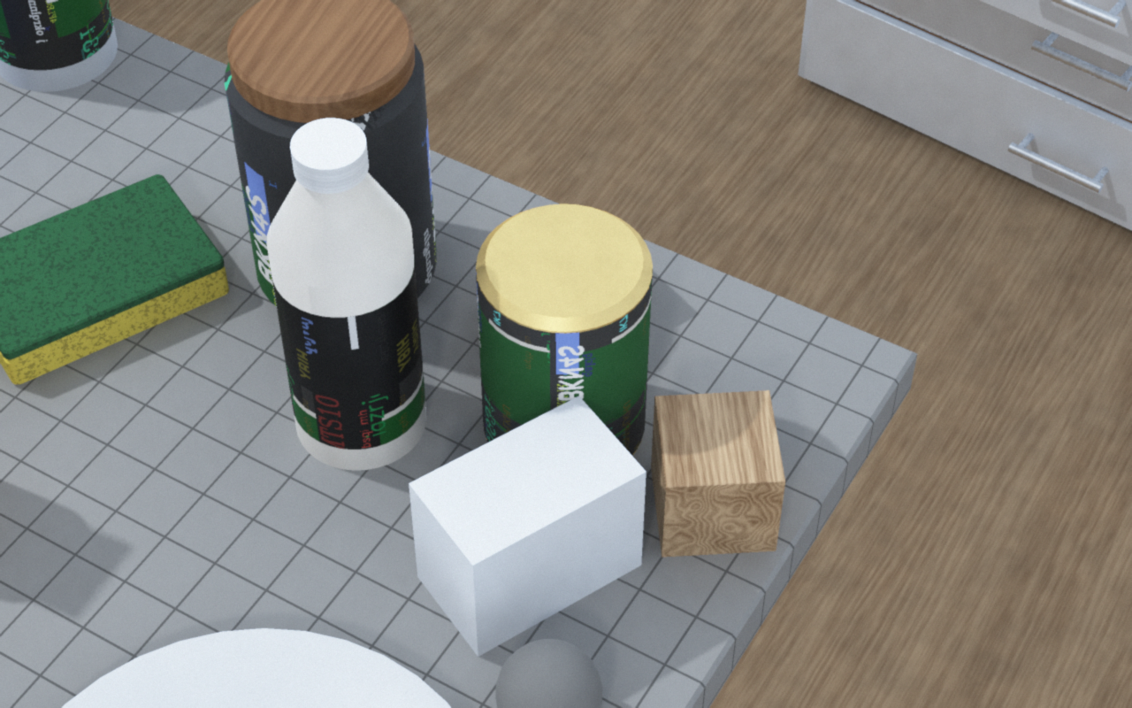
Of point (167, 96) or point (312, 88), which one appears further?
point (167, 96)

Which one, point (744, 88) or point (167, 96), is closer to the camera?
point (167, 96)

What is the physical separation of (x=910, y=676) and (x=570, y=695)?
1123 mm

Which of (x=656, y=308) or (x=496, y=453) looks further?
(x=656, y=308)

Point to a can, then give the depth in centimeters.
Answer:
[564,319], 80.3 centimeters

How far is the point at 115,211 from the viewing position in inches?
37.97

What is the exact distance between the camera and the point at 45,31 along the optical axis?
1.030 meters

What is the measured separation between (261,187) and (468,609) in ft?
0.715

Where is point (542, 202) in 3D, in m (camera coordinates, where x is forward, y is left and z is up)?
(1.004, 0.012, 0.077)

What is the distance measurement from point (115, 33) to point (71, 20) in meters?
0.054

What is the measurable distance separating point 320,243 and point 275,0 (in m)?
0.147

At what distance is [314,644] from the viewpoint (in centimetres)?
81.0

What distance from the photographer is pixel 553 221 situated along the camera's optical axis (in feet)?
2.753

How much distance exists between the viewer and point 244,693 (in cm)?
80.1

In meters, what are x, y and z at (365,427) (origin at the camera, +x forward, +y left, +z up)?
(0.868, 0.088, -0.032)

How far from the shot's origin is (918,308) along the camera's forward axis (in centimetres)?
214.1

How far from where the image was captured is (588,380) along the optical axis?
2.716ft

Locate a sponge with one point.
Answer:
(101,276)

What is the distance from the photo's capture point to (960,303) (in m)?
2.146
